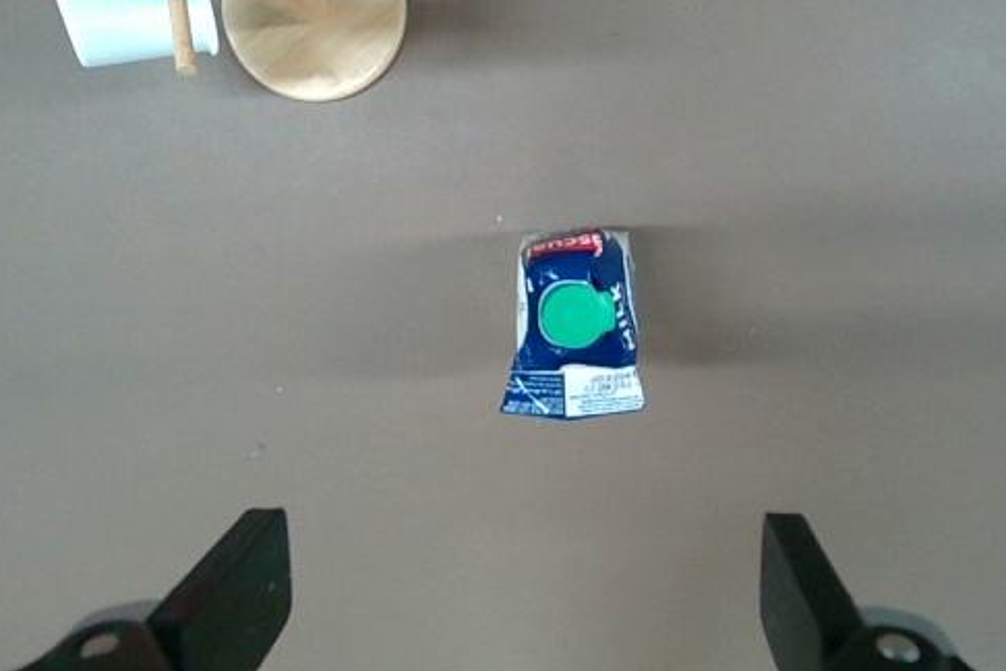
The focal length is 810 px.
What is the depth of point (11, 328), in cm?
58.7
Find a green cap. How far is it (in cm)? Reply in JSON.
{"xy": [576, 311], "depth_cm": 38.2}
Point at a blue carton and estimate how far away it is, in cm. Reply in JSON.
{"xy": [576, 361], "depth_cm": 38.7}
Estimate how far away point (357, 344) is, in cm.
58.7
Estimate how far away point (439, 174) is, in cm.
56.8
